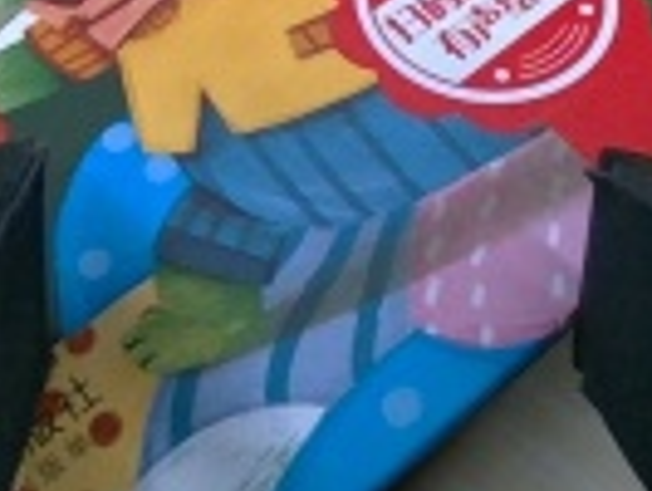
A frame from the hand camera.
Nearer to camera: the spot at pixel column 590, row 449, or the spot at pixel column 522, row 95?
The spot at pixel column 522, row 95.
Find the depth of the spot at pixel column 615, row 257.
Approximately 0.091 m.
Depth of the spot at pixel column 620, row 282 from the viewer?
Approximately 0.091 m.
Check whether the distance from the camera to the spot at pixel column 458, row 31 is below 0.23 m. Answer yes or no.
Yes.
Let me check the distance from the spot at pixel column 458, row 31 to the spot at pixel column 615, row 257.
Approximately 0.035 m.
